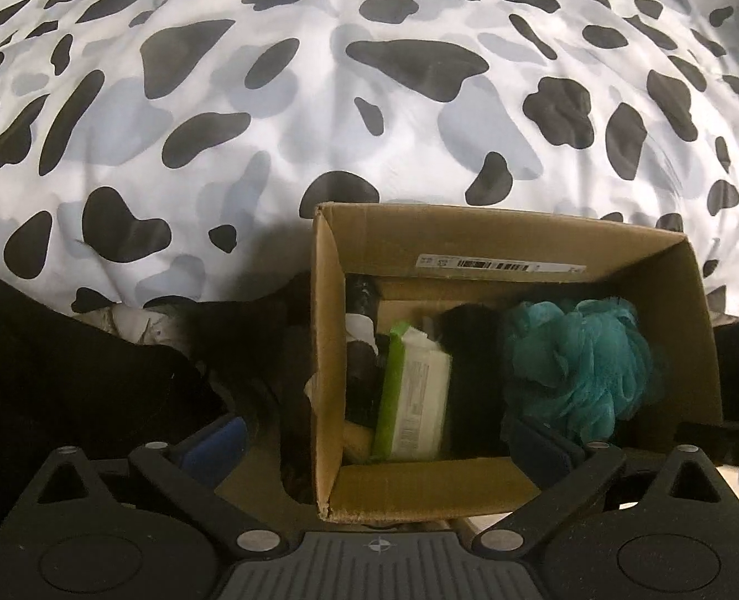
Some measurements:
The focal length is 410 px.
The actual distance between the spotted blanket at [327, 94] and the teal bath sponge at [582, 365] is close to 24.4 centimeters.
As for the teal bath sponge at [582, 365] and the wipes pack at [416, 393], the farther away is the wipes pack.
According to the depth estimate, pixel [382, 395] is 29.2 centimeters from the camera.
